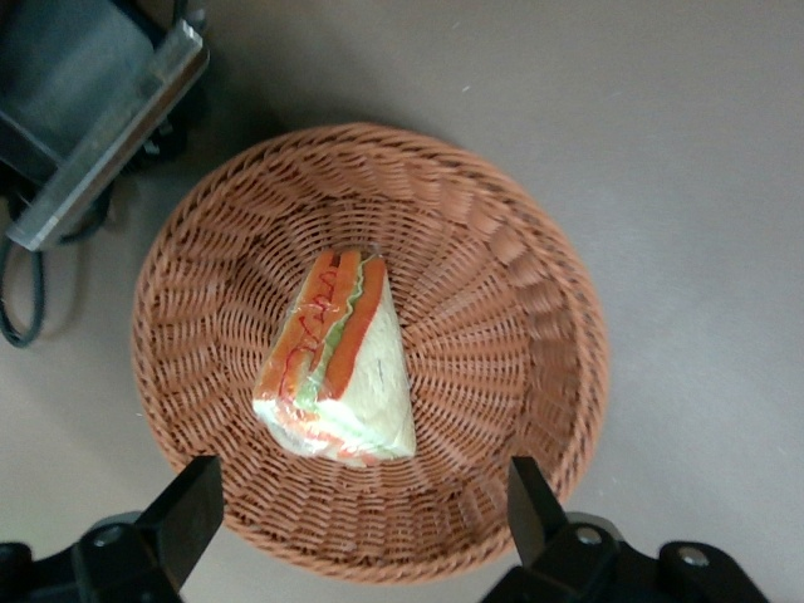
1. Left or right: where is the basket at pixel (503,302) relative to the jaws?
right
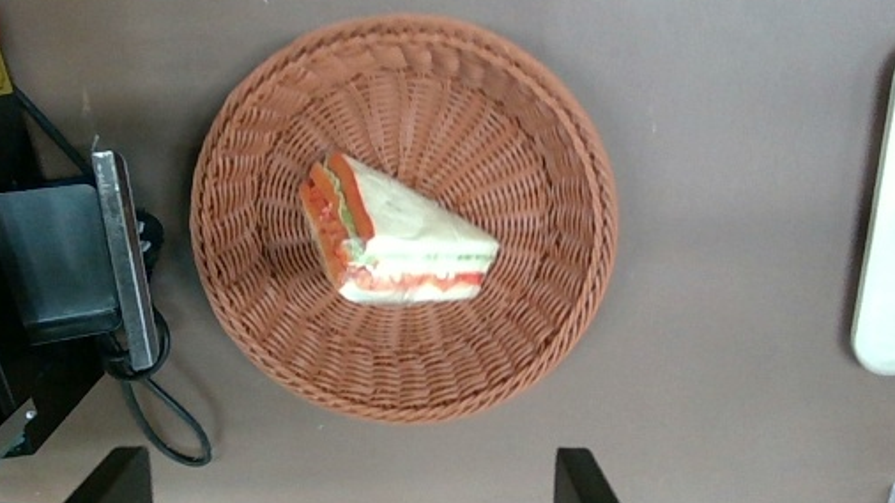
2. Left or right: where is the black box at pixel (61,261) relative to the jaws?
left
